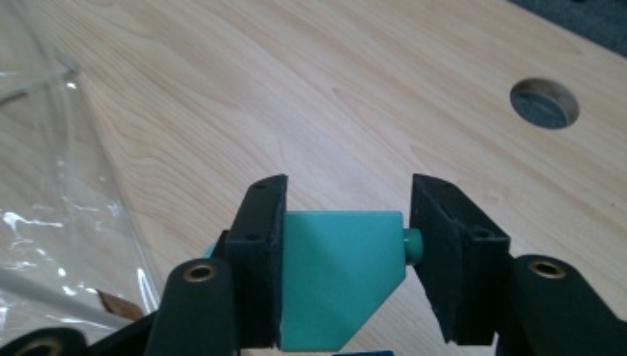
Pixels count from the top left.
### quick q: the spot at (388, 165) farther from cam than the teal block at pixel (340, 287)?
Yes

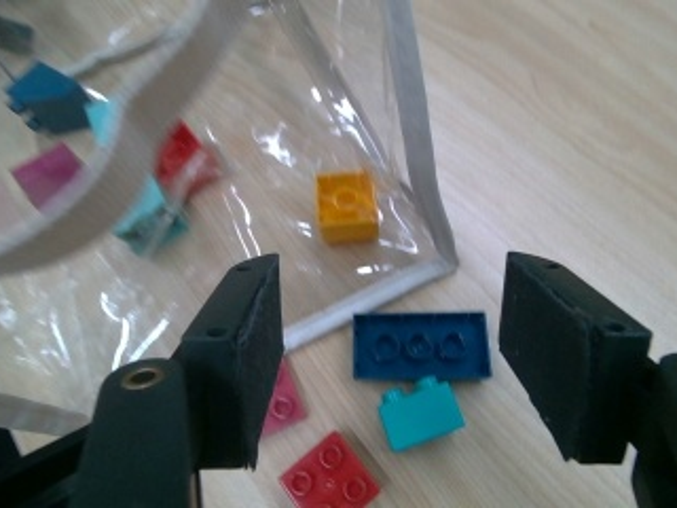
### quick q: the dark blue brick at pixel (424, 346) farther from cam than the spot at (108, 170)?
Yes

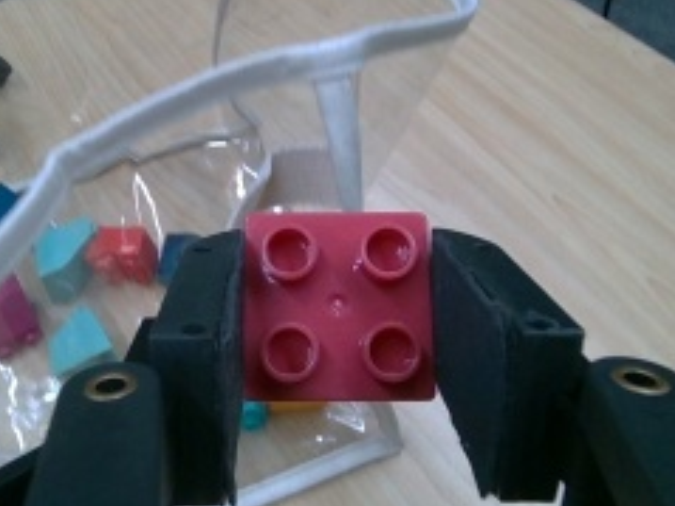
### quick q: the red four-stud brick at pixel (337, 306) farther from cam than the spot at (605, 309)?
No

